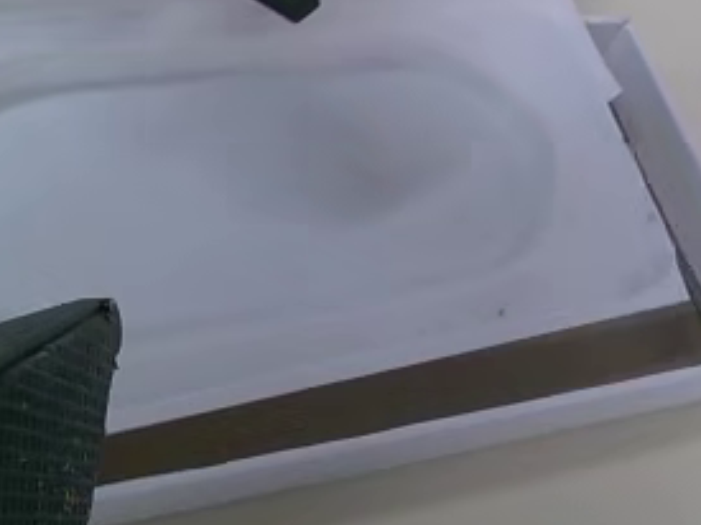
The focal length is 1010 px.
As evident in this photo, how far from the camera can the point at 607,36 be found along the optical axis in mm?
252

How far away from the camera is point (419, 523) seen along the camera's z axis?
0.177 metres

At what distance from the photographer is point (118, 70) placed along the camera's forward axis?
0.183 m

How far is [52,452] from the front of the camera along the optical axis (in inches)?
3.32

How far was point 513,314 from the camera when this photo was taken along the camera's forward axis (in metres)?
0.185

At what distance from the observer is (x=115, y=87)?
183mm
